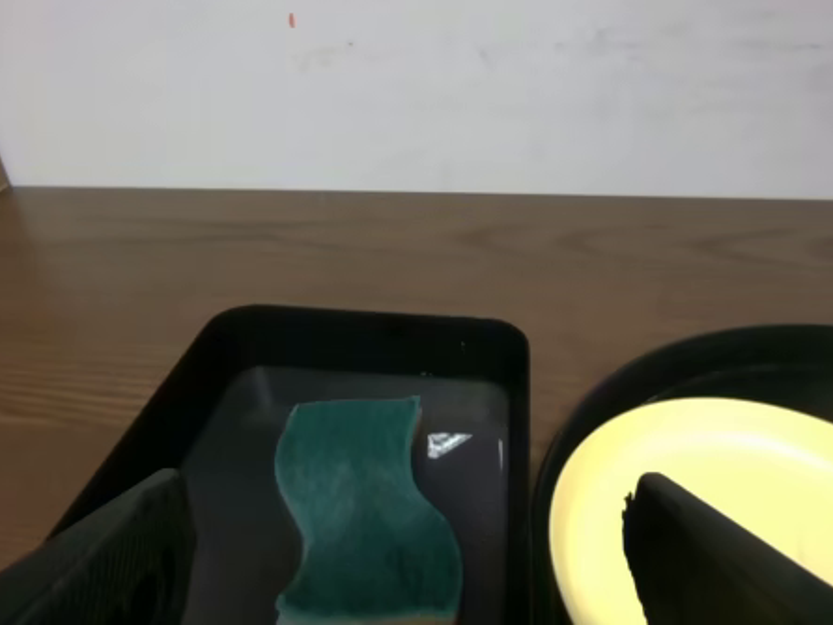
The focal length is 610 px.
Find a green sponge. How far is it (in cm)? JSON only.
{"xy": [381, 566], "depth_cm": 23.2}
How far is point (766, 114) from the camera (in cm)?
52.7
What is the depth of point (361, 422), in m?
0.297
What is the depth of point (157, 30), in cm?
55.5
